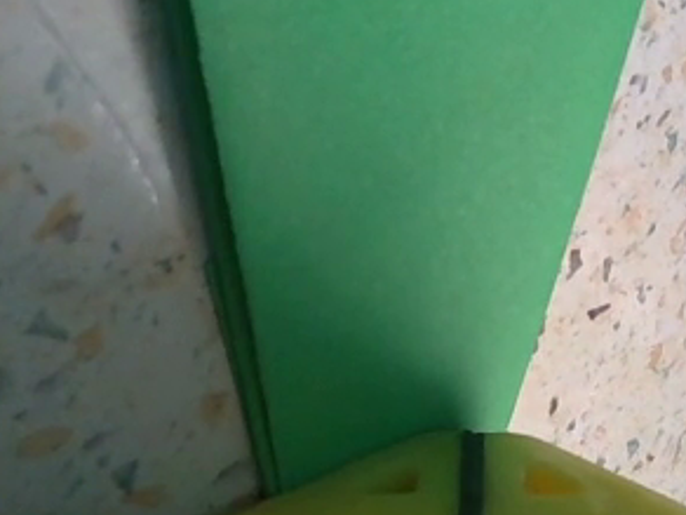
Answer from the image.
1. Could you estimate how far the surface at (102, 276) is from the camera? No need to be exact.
6 cm.
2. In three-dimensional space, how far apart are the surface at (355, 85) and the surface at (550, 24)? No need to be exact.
2 cm.
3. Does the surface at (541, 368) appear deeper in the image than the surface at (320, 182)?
Yes.
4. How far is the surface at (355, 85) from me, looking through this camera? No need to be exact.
7 cm.
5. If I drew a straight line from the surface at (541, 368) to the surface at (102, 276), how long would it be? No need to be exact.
6 cm.
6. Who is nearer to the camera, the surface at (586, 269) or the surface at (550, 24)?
The surface at (550, 24).
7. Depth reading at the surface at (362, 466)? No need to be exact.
8 cm.
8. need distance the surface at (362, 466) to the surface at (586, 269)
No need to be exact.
4 cm.
